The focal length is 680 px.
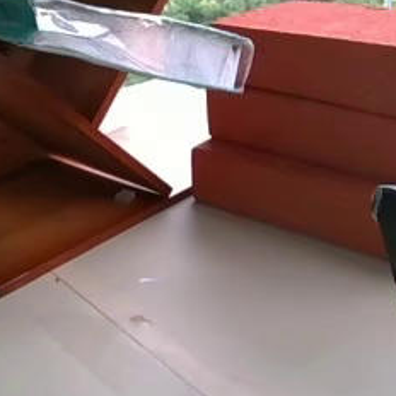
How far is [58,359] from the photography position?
39.8 cm

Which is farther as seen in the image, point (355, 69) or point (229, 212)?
point (229, 212)

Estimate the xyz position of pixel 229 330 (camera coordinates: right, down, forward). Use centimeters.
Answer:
(1.7, 7.9, 42.3)

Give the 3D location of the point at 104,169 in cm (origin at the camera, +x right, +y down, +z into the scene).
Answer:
(-8.3, -2.5, 58.9)

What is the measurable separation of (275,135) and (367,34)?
9.8 centimetres

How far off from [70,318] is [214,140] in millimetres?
202

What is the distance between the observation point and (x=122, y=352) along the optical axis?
40.5 centimetres

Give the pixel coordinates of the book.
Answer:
[77, 29]

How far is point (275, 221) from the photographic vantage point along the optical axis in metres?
0.528

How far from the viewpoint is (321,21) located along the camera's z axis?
0.513 metres

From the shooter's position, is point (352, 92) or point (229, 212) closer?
point (352, 92)

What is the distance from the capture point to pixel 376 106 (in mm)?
465

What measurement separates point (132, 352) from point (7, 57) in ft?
0.653

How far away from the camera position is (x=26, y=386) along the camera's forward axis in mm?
377

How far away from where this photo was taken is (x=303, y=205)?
0.508m

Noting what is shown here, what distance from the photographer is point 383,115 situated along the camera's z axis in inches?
18.28

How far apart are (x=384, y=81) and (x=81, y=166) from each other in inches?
11.35
